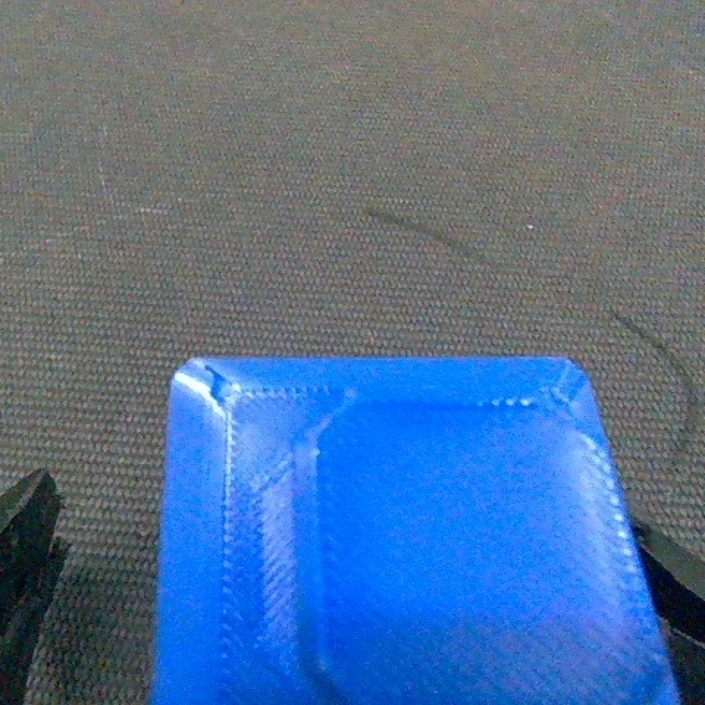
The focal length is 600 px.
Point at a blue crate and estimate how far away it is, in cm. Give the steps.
Location: (392, 529)
Opposite edges: (162, 531), (630, 531)
Size in pixels = 630 − 162 = 468 px
True size ≈ 5.2 cm
Depth = focal length × true size ÷ size in pixels = 600 × 5.2 ÷ 468 = 6.7 cm
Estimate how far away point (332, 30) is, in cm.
20.8
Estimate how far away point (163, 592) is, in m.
0.069
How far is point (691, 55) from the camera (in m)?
0.203
